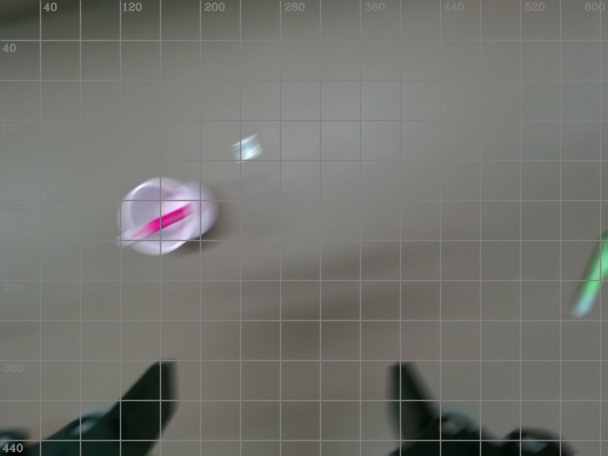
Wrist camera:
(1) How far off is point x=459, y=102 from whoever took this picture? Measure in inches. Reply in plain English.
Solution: That's 20.1 in.
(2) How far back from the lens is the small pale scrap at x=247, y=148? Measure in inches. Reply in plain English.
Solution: 20.9 in from the camera.
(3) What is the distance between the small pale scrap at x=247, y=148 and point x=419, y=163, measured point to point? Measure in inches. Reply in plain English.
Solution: 9.7 in or so.
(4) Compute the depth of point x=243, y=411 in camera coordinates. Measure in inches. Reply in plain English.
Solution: 23.1 in or so.
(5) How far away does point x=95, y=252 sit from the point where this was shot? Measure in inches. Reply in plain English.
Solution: It's 22.1 in away.
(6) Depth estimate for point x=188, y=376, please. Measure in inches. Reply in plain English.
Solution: I'd say 23.0 in.
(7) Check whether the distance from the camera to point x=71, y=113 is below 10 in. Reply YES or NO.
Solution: NO
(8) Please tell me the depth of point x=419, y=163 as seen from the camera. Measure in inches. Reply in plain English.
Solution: It's 20.6 in away.
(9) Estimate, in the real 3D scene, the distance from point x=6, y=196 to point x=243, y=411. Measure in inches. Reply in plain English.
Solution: Close to 19.5 in.
